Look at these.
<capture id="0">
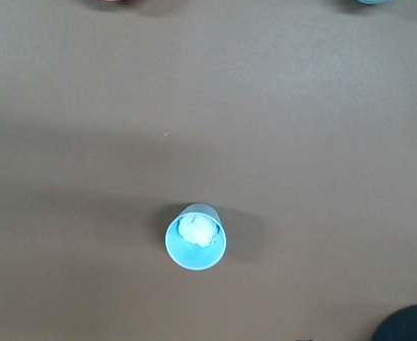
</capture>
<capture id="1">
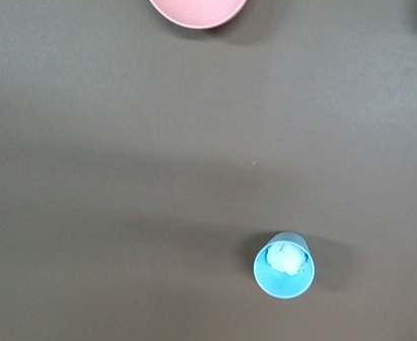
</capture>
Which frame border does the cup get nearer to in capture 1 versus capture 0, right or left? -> Right.
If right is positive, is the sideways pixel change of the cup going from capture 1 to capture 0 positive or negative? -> Negative.
